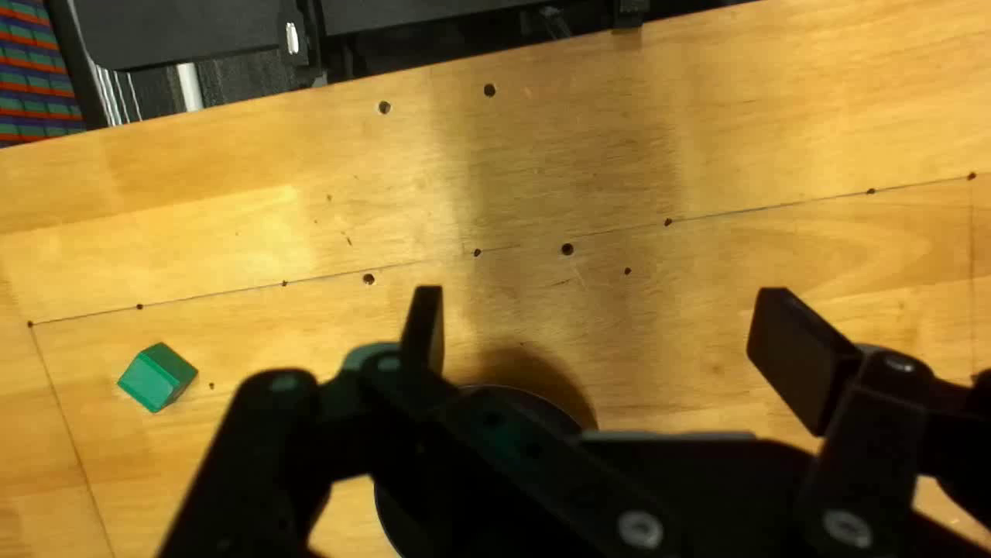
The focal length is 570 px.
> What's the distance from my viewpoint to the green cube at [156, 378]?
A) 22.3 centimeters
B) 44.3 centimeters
B
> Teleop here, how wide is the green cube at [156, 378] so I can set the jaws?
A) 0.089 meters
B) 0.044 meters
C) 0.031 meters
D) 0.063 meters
B
